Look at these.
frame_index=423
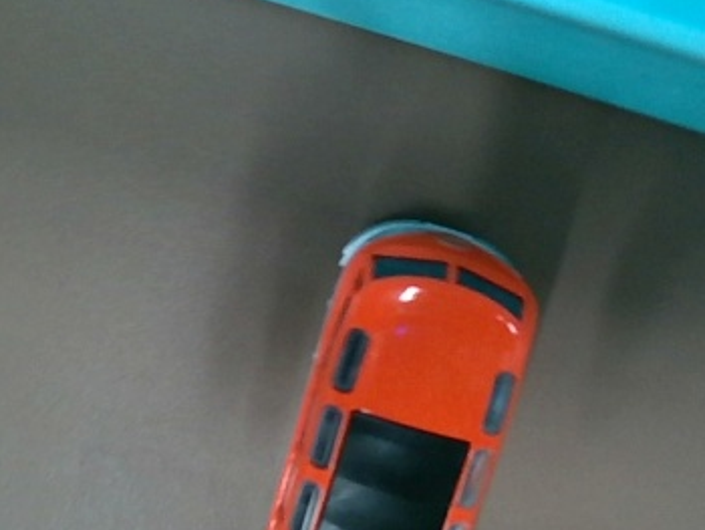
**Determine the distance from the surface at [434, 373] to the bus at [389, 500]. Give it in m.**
0.030 metres

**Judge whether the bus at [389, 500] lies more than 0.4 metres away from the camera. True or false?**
false

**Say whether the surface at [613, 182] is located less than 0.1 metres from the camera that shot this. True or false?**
false

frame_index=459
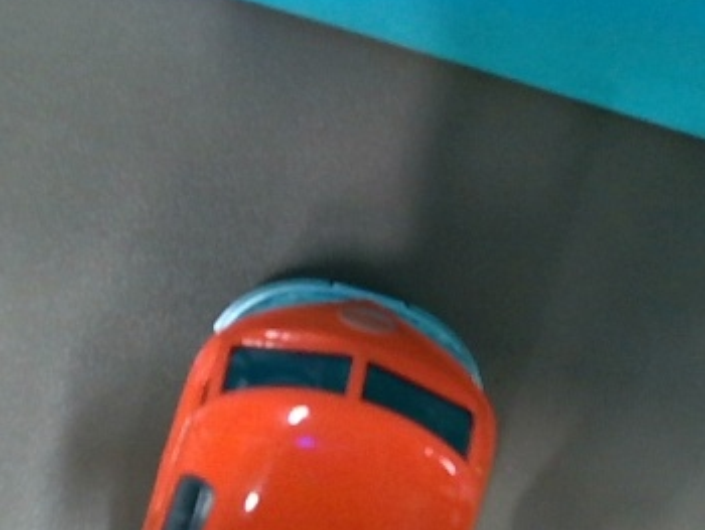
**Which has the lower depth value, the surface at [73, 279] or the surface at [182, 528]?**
the surface at [182, 528]

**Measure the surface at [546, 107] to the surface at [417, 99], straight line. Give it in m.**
0.024 metres

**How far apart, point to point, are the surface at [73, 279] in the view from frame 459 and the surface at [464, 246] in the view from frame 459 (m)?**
0.075 metres

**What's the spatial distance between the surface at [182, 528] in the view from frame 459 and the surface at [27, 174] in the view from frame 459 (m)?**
0.080 metres

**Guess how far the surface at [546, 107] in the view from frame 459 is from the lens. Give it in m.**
0.147 metres

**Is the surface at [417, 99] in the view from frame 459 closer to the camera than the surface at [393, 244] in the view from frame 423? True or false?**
true

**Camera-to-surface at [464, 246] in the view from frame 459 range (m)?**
0.149 metres

